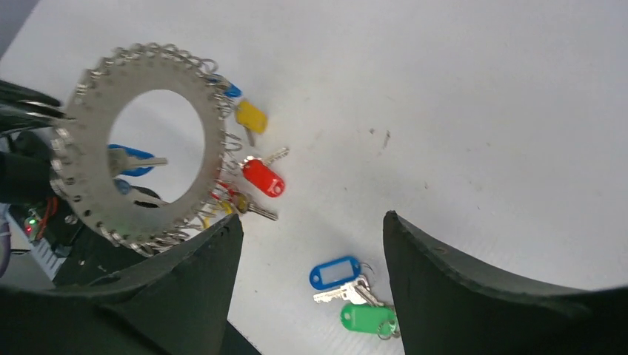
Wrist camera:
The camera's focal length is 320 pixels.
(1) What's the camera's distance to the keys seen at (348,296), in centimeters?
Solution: Approximately 28.5 centimeters.
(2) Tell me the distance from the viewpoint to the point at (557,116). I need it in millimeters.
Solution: Approximately 258 millimeters.
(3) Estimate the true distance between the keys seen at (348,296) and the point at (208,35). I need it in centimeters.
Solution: Approximately 33.9 centimeters.
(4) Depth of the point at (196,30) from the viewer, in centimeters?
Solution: Approximately 39.6 centimeters.
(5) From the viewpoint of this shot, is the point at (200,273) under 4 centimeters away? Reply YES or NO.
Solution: NO.
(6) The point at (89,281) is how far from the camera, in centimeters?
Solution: Approximately 37.7 centimeters.
